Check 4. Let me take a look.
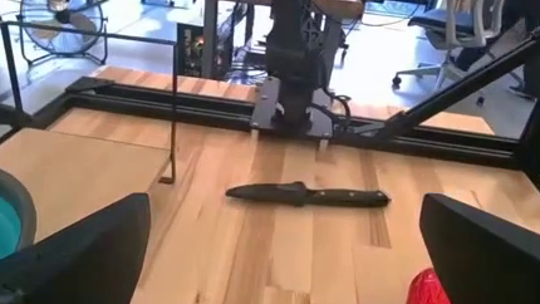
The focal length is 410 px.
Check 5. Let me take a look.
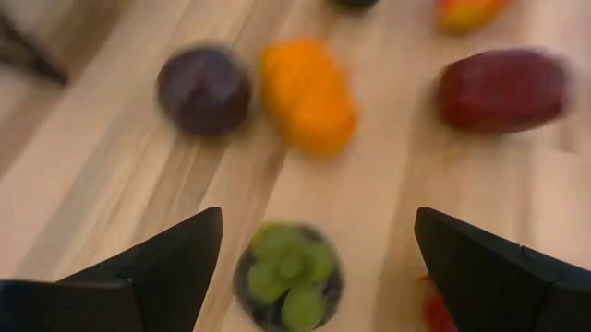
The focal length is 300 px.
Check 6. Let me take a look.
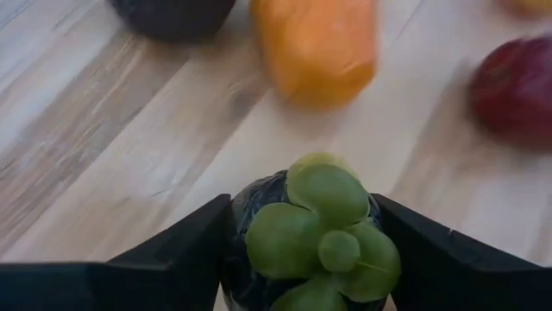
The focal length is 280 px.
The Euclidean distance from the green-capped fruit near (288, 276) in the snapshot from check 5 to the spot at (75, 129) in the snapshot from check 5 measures nineteen centimetres.
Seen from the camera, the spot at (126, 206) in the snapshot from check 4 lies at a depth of nine centimetres.
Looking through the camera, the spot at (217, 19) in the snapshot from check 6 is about fourteen centimetres away.
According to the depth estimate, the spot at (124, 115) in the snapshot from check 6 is fourteen centimetres from the camera.
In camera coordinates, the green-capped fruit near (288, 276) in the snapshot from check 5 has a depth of fourteen centimetres.
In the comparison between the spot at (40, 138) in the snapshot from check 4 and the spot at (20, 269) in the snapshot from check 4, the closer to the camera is the spot at (20, 269) in the snapshot from check 4.
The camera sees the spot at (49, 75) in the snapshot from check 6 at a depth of thirteen centimetres.
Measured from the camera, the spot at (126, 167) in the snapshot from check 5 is twenty-one centimetres away.
